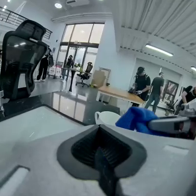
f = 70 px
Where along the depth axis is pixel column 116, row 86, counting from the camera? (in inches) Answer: 168.8 inches.
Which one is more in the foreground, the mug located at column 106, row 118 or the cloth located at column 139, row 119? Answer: The cloth.
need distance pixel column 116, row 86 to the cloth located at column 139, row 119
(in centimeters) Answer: 431.2 centimeters.
